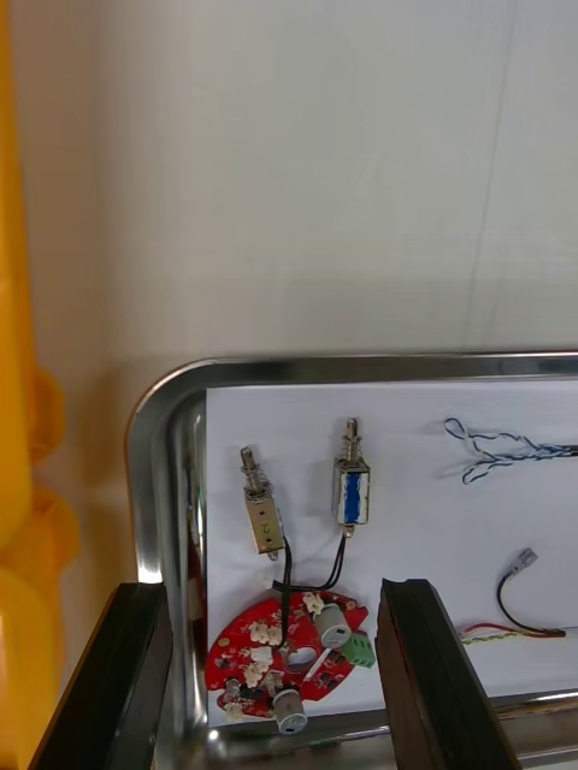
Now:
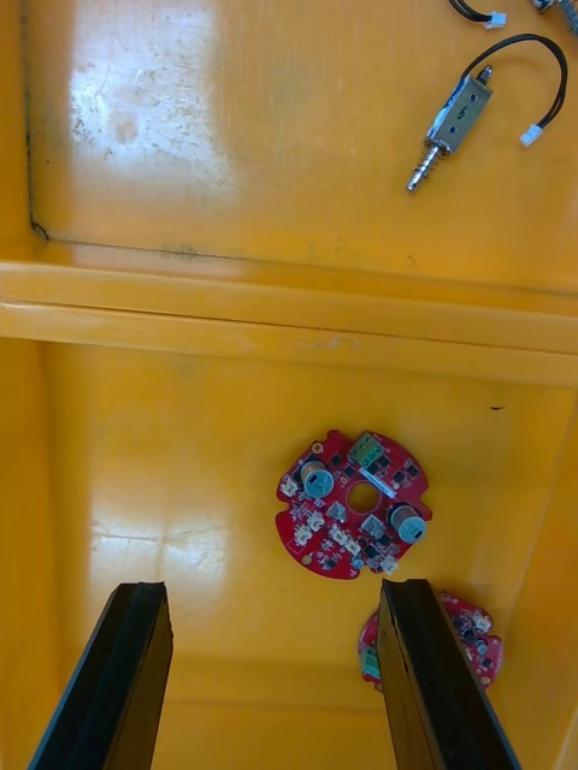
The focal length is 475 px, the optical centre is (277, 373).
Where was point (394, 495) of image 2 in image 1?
out of view
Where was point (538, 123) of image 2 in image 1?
out of view
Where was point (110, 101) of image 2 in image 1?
out of view
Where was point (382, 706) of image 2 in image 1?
out of view
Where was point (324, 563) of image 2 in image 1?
out of view
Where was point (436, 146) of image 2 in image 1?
out of view
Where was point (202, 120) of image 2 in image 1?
out of view
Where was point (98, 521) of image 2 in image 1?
out of view
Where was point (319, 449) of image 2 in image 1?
out of view
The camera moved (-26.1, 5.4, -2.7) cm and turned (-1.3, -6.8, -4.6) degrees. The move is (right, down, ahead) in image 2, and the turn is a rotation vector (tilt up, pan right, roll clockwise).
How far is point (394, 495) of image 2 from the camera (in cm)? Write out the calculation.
In image 1: out of view, so can't triangulate
Estimated depth ≈ 27.8 cm
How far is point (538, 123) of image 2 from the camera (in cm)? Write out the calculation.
In image 1: out of view, so can't triangulate
Estimated depth ≈ 21.6 cm
